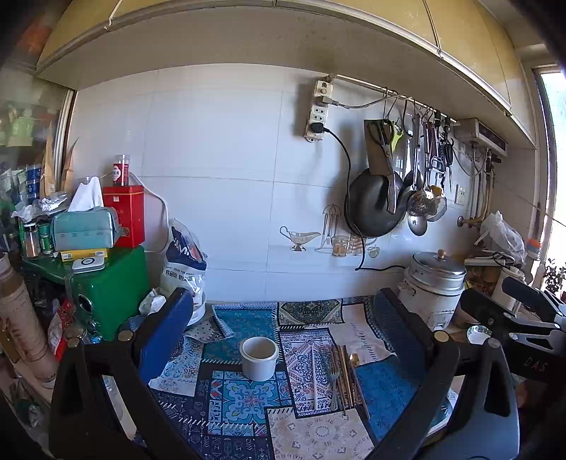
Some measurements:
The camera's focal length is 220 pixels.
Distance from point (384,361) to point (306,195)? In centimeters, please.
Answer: 57cm
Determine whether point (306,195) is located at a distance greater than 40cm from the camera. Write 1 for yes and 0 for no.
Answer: 1
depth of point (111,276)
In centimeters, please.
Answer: 40cm
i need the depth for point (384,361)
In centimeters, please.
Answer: 51cm
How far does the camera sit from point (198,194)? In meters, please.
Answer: 0.62m
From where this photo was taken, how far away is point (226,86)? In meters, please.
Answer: 0.55m
